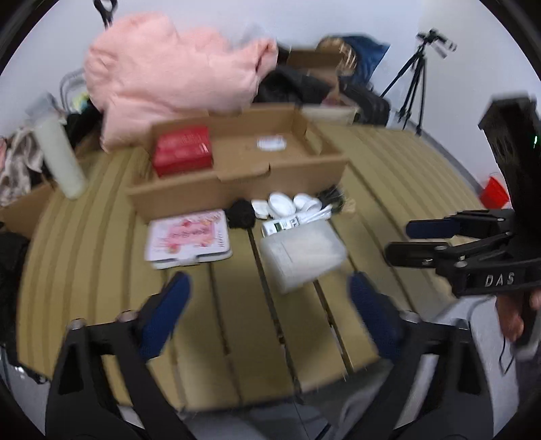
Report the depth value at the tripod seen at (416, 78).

Approximately 0.752 m.

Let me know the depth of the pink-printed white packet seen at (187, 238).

Approximately 0.243 m.

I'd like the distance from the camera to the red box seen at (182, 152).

Approximately 0.325 m.

